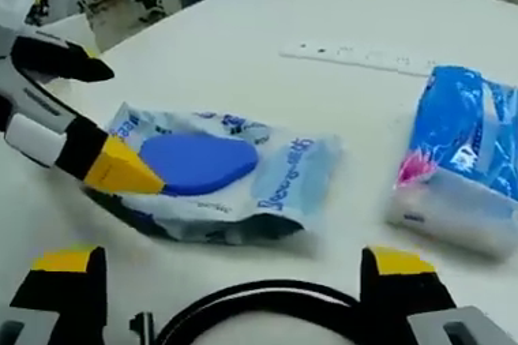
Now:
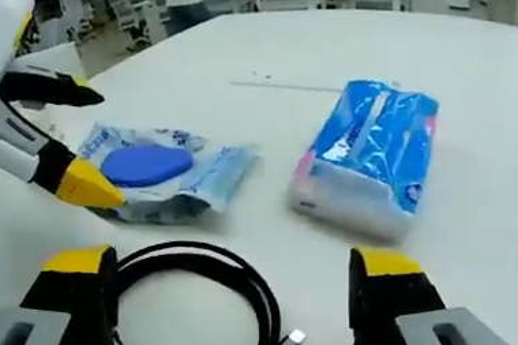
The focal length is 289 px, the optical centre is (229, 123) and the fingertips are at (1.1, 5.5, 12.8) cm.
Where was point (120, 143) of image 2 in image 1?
[154, 130]
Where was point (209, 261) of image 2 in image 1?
[310, 301]
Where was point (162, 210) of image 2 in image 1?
[230, 229]
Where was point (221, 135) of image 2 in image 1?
[284, 122]
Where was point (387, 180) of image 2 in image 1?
[515, 196]
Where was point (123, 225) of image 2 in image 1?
[174, 246]
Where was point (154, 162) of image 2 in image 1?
[208, 161]
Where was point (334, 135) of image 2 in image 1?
[451, 136]
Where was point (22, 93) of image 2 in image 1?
[32, 63]
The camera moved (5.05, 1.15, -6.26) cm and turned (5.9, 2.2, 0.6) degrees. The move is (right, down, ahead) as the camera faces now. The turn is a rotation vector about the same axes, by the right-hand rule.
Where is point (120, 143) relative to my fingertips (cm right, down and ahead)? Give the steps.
In image 1: (154, 130)
Lens distortion: too large to triangulate
Estimated depth ≈ 34.0 cm
Right of the camera ≈ -13.6 cm
Down from the camera ≈ 2.5 cm
From the fingertips = (right, down, depth) − fingertips = (-13.6, 2.5, 34.0) − (1.1, 5.5, 12.8) = (-14.7, -3.0, 21.2) cm
Would the fingertips close on that exact spot? no
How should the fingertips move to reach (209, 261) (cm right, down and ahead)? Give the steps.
In image 1: (310, 301)
Lens distortion: too large to triangulate
Estimated depth ≈ 18.1 cm
Right of the camera ≈ -1.4 cm
Down from the camera ≈ 9.4 cm
From the fingertips = (right, down, depth) − fingertips = (-1.4, 9.4, 18.1) − (1.1, 5.5, 12.8) = (-2.5, 3.9, 5.3) cm
Would the fingertips close on that exact spot? no
